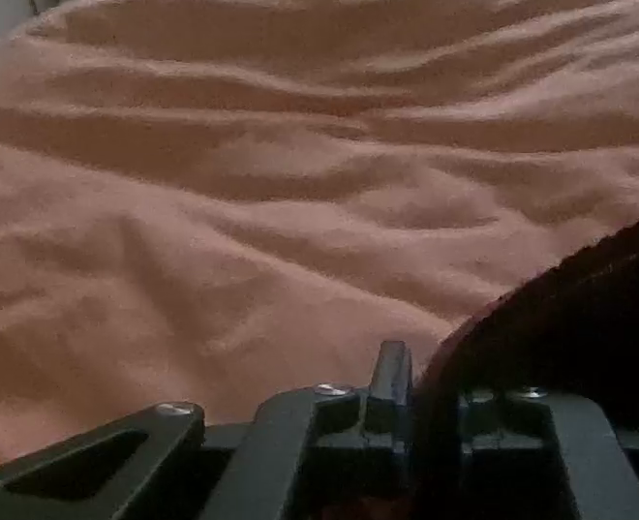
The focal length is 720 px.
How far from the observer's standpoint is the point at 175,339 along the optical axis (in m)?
0.277

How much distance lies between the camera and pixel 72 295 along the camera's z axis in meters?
0.303

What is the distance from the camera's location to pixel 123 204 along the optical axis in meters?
0.348

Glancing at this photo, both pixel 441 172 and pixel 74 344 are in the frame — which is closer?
pixel 74 344

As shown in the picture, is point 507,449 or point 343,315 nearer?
point 507,449

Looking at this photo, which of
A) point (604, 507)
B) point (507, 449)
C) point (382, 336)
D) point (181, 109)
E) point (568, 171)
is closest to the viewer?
point (604, 507)

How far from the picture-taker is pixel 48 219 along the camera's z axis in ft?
1.137

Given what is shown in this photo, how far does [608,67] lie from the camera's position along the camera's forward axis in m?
0.354

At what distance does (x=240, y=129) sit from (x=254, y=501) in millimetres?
334

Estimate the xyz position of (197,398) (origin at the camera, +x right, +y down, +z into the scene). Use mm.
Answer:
(-43, 49, 251)

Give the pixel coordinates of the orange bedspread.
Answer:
(327, 118)

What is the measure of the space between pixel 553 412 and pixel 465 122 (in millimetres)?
279

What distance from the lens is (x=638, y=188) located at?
28.1 centimetres

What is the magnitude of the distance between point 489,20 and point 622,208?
20.4cm

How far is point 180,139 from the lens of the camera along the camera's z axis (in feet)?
1.295

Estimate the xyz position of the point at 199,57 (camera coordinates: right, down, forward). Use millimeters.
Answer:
(-84, -135, 476)

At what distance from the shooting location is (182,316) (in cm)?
28.5

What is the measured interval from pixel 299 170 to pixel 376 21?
0.151 m
